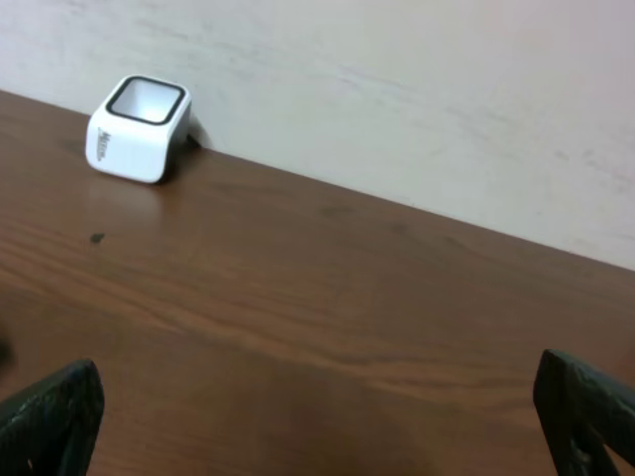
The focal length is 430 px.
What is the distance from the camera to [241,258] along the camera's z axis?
411 millimetres

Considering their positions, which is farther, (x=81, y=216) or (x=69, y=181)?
(x=69, y=181)

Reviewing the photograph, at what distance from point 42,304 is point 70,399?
0.865 feet

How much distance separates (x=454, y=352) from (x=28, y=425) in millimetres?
357

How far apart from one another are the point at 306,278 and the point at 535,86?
1.279 feet

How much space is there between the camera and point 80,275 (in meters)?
0.335

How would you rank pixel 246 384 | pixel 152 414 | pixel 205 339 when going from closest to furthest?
pixel 152 414
pixel 246 384
pixel 205 339

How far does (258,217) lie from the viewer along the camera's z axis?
1.598 ft

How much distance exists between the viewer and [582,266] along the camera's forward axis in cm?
61.3

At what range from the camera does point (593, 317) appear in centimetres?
49.6

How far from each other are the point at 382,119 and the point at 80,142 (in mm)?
388

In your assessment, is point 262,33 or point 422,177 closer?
point 262,33

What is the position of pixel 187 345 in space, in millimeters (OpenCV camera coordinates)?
(-93, 77, 305)

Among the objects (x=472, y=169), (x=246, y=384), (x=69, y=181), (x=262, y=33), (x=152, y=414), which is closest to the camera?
(x=152, y=414)

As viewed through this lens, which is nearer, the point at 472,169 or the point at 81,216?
the point at 81,216

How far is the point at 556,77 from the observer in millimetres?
536

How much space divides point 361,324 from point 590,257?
0.465 meters

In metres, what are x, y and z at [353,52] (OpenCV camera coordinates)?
(0.046, -0.234, 0.537)

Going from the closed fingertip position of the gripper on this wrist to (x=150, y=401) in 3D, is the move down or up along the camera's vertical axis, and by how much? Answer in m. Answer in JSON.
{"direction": "down", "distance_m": 0.066}

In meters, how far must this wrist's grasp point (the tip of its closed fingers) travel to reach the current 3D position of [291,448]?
0.190

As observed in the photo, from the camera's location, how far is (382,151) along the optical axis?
59.6 cm

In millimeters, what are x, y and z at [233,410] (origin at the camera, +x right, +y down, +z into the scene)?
(-53, 110, 272)

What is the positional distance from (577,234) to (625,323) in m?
0.168

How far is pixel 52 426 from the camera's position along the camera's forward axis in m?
0.076

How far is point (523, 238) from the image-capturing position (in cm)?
63.9

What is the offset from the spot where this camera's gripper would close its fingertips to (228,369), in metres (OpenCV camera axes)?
(-0.061, 0.057, 0.203)

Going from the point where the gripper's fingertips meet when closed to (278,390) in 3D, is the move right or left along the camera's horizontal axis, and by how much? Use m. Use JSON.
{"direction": "left", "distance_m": 0.025}
